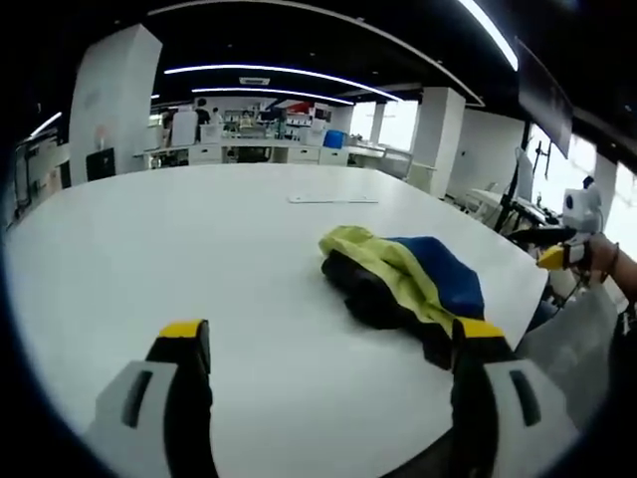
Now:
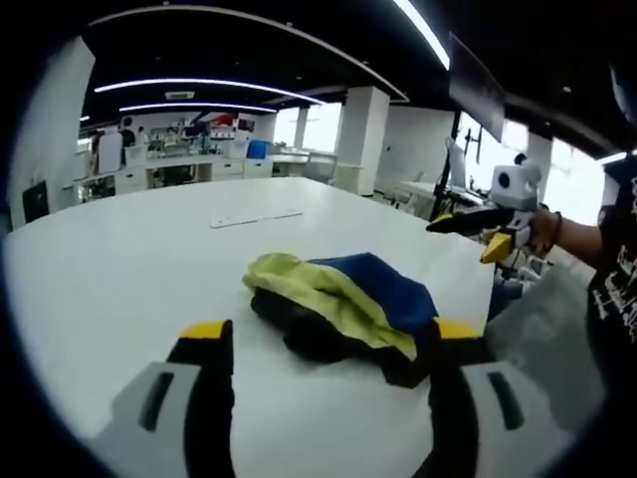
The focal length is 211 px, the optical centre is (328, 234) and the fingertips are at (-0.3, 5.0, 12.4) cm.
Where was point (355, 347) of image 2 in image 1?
[406, 319]
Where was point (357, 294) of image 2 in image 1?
[417, 270]
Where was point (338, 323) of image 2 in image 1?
[396, 292]
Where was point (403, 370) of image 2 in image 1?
[443, 349]
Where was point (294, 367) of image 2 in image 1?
[348, 328]
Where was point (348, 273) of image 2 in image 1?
[413, 250]
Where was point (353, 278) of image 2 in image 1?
[416, 255]
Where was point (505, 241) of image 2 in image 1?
[558, 252]
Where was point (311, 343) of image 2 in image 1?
[368, 307]
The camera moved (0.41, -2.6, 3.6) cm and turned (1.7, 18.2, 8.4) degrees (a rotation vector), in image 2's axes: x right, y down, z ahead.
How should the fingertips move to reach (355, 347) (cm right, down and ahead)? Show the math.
Match in image 1: (406, 319)
Lens distortion: too large to triangulate
Depth by eye ≈ 20.7 cm
Right of the camera ≈ 3.1 cm
Down from the camera ≈ 12.6 cm
From the fingertips = (right, down, depth) − fingertips = (3.1, 12.6, 20.7) − (-0.3, 5.0, 12.4) = (3.4, 7.6, 8.3) cm
Between the fingers? no
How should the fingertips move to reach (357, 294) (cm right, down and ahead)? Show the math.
Match in image 1: (417, 270)
Lens distortion: small
With the camera's turn undone = (417, 270) rotated by (-1.7, -18.2, -8.4) degrees = (350, 266)
Parallax in y = 266 − 294 = -28 px
Pixels from centre = 266 − 234 = 32 px
Depth = (focal length × move down − pixels from centre × move ahead) ÷ parallax = (211 × (-2.6) − 32 × 3.6) ÷ (-28) = (-548.6 − 115.2) ÷ (-28) = -663.8 ÷ (-28) = 23.7 cm
Right of the camera ≈ 3.5 cm
Down from the camera ≈ 7.0 cm
From the fingertips = (right, down, depth) − fingertips = (3.5, 7.0, 23.7) − (-0.3, 5.0, 12.4) = (3.8, 2.0, 11.3) cm
Between the fingers? no
